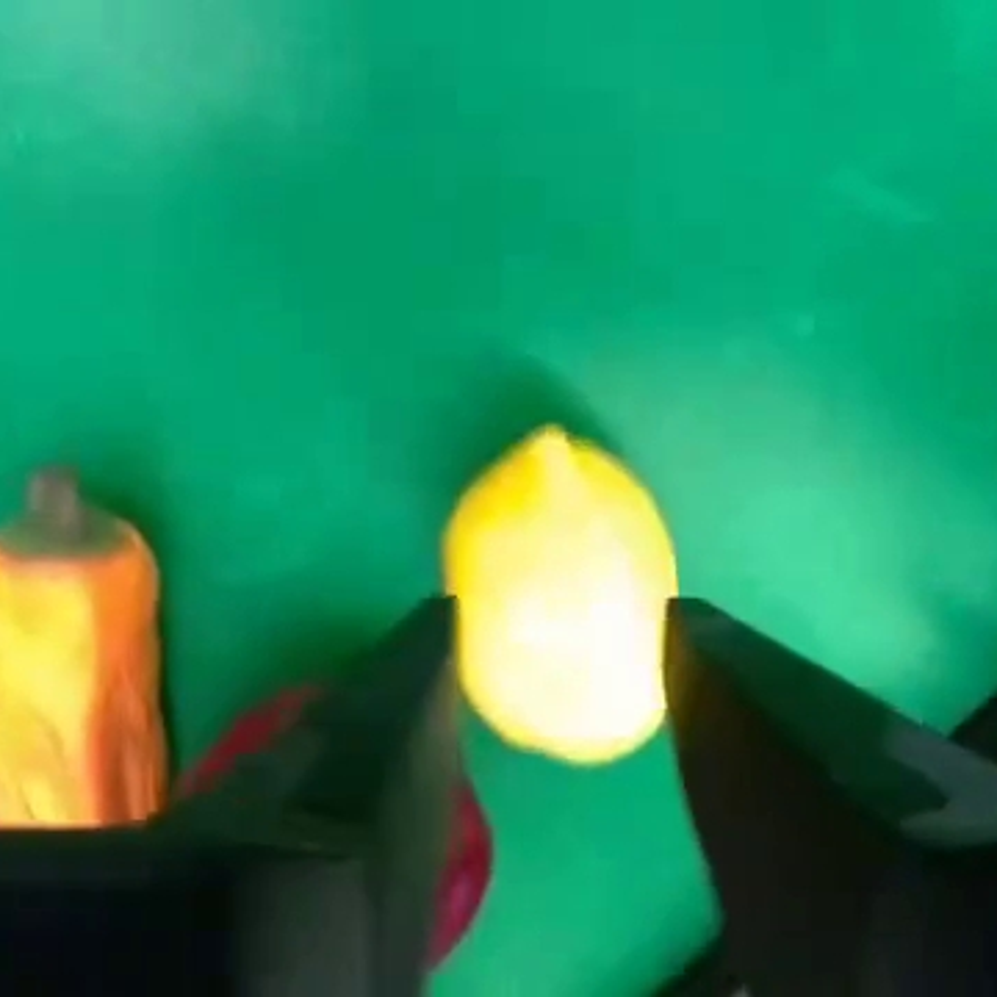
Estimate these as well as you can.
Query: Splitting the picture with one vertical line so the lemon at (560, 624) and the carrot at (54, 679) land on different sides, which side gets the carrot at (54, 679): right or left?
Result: left
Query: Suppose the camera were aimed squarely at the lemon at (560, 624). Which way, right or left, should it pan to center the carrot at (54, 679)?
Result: left
